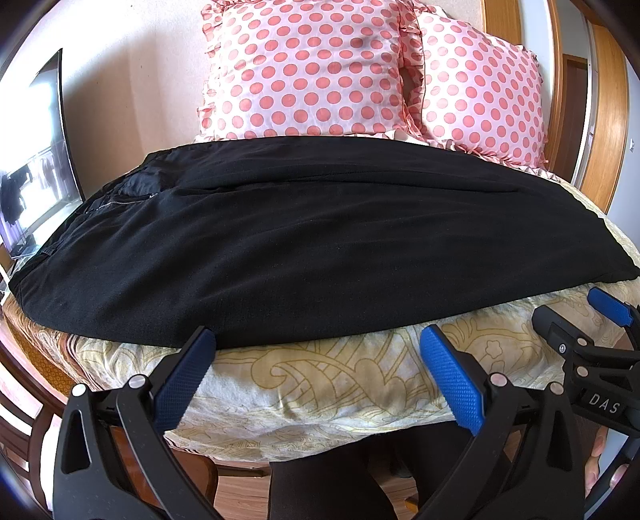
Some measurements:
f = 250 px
Relative to the camera, point <455, 269> sits at a depth of 146 millimeters.
Point <515, 312> sits 120 millimeters from the camera.
The camera is separated from point <365, 422> by 105 millimeters.
In the real scene, point <455, 269> and point <365, 422> are separated by 110 millimeters, point to point.
